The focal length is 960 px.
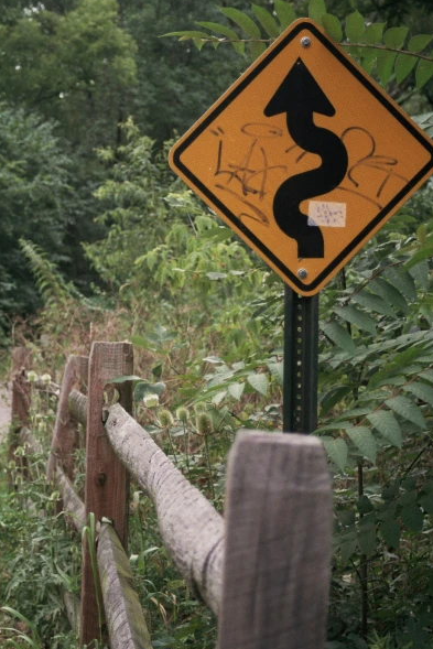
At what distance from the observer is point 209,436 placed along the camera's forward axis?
4104mm

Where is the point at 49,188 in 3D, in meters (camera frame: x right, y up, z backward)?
(-4.71, 3.81, -26.94)

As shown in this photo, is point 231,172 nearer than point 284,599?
No

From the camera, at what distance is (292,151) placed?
2616 mm

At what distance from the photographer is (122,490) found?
3420 mm

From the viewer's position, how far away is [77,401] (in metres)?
4.61

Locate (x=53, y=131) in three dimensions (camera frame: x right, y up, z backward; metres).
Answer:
(-5.98, 7.07, -35.08)

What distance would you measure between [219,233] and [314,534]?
2.11 meters

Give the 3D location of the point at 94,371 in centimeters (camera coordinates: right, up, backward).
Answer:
(-44, -17, -343)

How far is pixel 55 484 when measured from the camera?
5147 mm

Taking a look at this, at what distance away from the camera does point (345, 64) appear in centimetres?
265

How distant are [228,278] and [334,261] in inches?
55.9

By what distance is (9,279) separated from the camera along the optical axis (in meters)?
25.0

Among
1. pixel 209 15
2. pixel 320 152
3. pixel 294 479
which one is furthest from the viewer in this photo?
pixel 209 15

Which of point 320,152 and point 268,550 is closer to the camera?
point 268,550

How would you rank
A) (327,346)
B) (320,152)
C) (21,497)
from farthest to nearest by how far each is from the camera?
1. (21,497)
2. (327,346)
3. (320,152)

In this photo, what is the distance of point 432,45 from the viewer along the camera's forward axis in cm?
1299

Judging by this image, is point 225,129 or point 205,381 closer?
point 225,129

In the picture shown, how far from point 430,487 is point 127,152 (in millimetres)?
9193

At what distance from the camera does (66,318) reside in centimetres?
868

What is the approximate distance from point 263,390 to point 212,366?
258 centimetres

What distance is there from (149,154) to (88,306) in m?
2.13

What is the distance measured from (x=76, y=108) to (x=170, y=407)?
107ft
